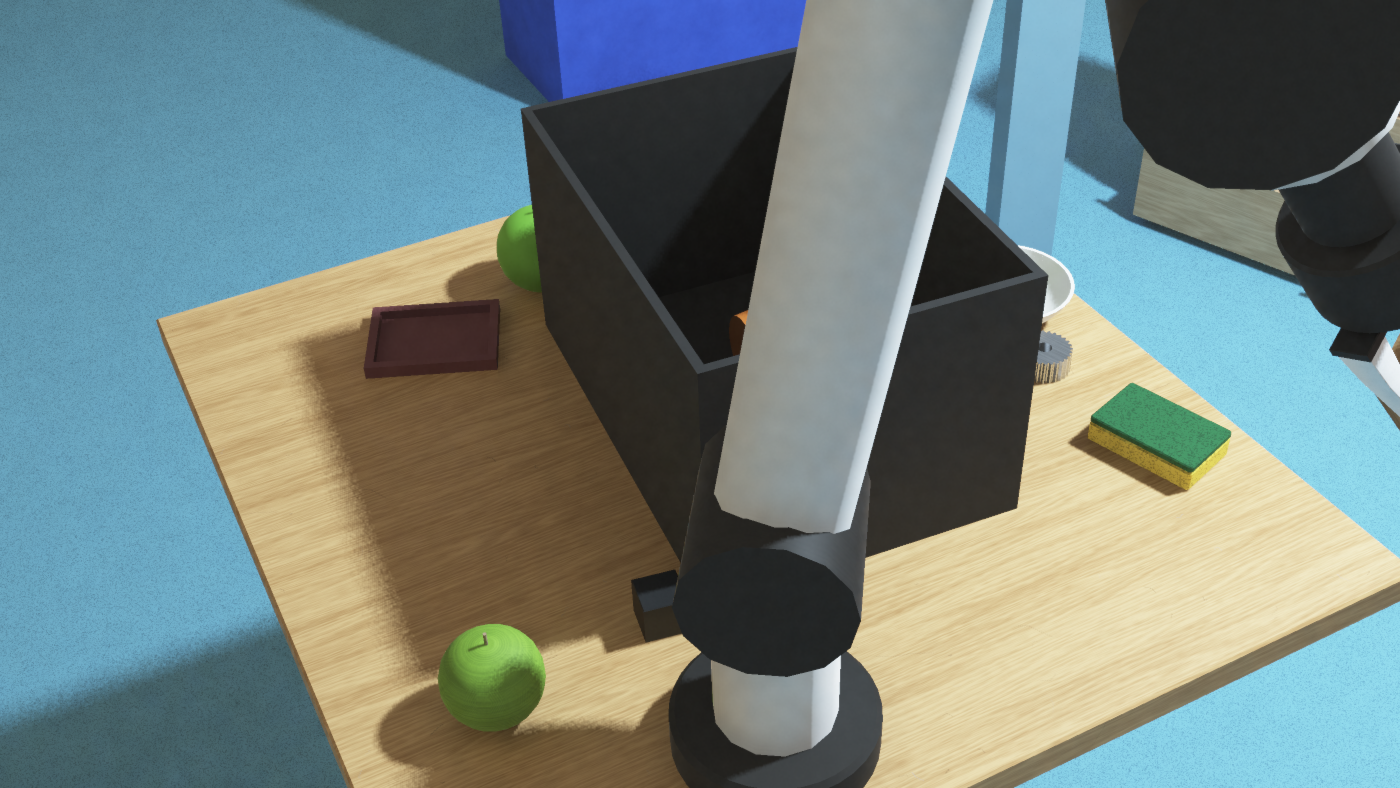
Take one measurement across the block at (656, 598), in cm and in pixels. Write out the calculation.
Physical size ≈ 4.5 cm
Endpoints: (651, 575), (666, 637)
Size in pixels = sqrt((666 - 651)^2 + (637 - 575)^2) = 64 px
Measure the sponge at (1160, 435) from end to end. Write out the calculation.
Physical size ≈ 9.8 cm
Endpoints: (1102, 407), (1215, 463)
Size in pixels = sqrt((1215 - 1102)^2 + (463 - 407)^2) = 126 px
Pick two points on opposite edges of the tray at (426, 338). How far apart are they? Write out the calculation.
Physical size ≈ 11.6 cm
Endpoints: (367, 343), (498, 334)
Size in pixels = sqrt((498 - 367)^2 + (343 - 334)^2) = 131 px
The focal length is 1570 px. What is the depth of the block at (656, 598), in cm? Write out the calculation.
Depth = focal length * physical size / size in pixels = 1570 * 4.5 / 64 = 110.4 cm
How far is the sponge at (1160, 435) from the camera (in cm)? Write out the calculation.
Depth = focal length * physical size / size in pixels = 1570 * 9.8 / 126 = 122.1 cm
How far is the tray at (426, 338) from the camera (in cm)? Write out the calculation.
Depth = focal length * physical size / size in pixels = 1570 * 11.6 / 131 = 139.0 cm
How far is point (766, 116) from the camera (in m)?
1.367
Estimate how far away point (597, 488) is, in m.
1.247
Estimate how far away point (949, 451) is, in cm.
114.4
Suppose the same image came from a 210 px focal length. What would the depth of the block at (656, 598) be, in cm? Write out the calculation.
Depth = focal length * physical size / size in pixels = 210 * 4.5 / 64 = 14.8 cm
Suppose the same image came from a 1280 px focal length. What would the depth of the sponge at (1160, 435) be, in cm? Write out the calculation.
Depth = focal length * physical size / size in pixels = 1280 * 9.8 / 126 = 99.6 cm
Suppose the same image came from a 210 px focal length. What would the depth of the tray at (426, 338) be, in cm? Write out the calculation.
Depth = focal length * physical size / size in pixels = 210 * 11.6 / 131 = 18.6 cm
